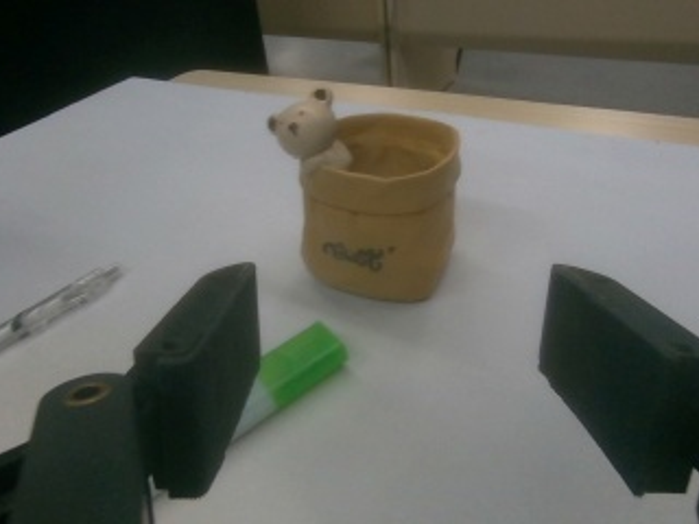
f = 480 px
Compare the depth of the point at (134, 302) and the cup at pixel (383, 208); which is closer to the camera? cup at pixel (383, 208)
I need to know: is the point at (215, 60) nearer the camera than the point at (33, 90) is? Write 1 for yes and 0 for no. 0
What is the true 3D distance from the cup at pixel (383, 208) to the highlighter at pixel (293, 363), in centimeters? No need to be exact. 8
Depth of the point at (665, 212) from the viewer, in centimeters? No need to be exact. 29
